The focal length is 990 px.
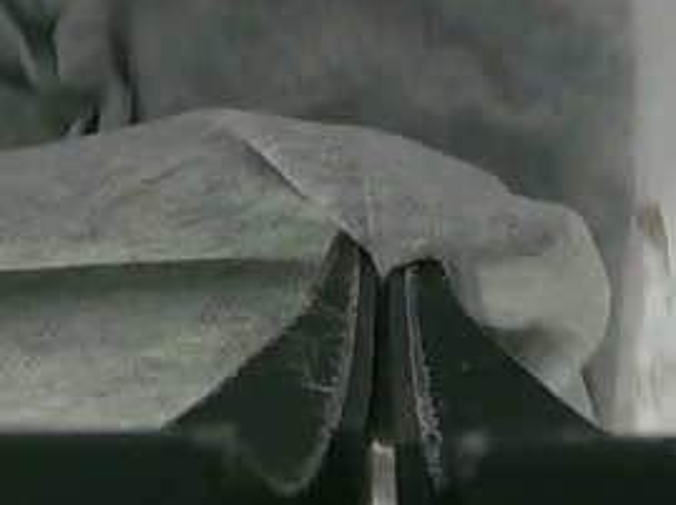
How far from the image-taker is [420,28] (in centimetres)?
23.1

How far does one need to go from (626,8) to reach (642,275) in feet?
0.24

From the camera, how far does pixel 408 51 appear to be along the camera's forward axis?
23.4 cm

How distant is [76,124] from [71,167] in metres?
0.10

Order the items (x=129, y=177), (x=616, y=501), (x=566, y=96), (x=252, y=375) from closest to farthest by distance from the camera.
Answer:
(x=616, y=501) → (x=252, y=375) → (x=129, y=177) → (x=566, y=96)

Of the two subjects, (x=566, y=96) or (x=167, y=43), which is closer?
(x=566, y=96)

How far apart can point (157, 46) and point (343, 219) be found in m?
0.13

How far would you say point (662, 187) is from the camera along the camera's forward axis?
240 mm

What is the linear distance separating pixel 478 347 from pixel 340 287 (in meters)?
0.02

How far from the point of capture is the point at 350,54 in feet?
0.78

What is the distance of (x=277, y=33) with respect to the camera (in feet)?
0.80

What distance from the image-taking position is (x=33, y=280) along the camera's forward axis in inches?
7.29

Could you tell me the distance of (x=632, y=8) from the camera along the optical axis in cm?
22.1

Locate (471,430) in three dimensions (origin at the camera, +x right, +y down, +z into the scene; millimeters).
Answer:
(10, 14, 78)

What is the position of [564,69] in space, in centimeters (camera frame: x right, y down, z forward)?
(5.3, -4.3, 22.6)

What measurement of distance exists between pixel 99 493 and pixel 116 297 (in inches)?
5.89

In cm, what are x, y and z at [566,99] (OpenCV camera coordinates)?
(5.4, -3.6, 22.9)

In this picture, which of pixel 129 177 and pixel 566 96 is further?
pixel 566 96

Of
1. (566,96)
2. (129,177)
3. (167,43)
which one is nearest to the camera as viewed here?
(129,177)

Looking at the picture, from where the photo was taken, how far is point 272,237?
156mm

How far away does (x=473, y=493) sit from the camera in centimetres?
3.5

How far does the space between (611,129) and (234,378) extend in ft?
0.53

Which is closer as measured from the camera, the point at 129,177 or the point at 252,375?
the point at 252,375
